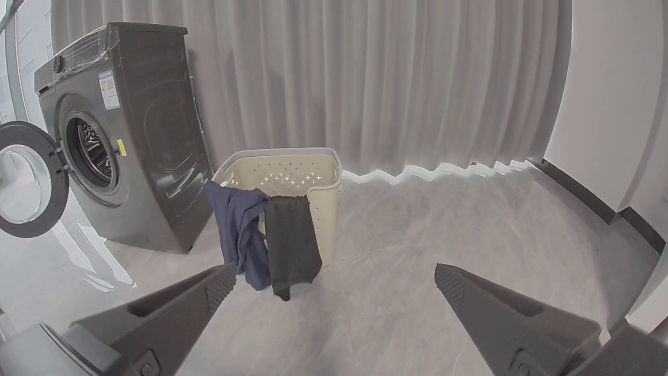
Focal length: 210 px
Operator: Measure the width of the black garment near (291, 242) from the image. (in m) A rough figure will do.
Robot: 0.14 m
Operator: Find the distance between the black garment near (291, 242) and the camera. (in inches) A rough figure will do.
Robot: 22 in
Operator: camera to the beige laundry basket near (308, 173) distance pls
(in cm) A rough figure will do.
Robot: 79 cm
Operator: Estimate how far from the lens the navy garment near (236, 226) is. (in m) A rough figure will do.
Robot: 0.53 m
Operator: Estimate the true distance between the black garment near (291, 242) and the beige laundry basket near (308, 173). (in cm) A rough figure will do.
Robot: 29 cm
